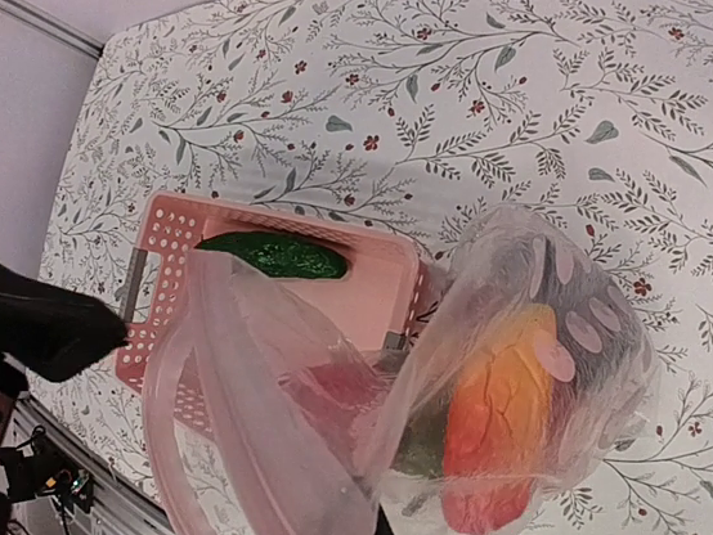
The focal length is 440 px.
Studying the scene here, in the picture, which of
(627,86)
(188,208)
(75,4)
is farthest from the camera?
(75,4)

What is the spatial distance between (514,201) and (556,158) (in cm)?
5.4

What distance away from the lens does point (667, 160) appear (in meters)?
0.300

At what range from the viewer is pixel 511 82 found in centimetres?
36.4

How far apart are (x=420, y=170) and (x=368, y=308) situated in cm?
13.3

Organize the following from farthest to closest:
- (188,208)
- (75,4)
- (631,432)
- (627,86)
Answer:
(75,4) → (188,208) → (627,86) → (631,432)

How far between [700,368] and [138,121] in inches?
29.31

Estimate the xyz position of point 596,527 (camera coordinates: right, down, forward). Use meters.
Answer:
(0.202, 0.216, 0.284)

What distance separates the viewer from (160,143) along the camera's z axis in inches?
21.63

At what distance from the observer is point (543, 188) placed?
0.343 meters

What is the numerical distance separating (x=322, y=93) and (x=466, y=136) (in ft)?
0.551

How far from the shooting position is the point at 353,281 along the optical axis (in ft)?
1.307

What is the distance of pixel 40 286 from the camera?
98mm

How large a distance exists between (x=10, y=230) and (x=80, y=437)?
0.406m

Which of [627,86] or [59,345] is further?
[627,86]

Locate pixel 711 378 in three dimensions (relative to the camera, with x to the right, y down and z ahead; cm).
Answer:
(28.5, 9.0, 26.5)

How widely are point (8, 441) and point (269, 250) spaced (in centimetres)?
79.1

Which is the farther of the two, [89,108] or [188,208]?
[89,108]

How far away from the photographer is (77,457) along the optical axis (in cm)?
55.2

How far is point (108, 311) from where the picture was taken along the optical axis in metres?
0.105

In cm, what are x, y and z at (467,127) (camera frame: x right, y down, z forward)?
(10.2, -12.6, 37.7)

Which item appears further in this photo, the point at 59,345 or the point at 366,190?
the point at 366,190

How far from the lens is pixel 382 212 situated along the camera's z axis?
0.401 m
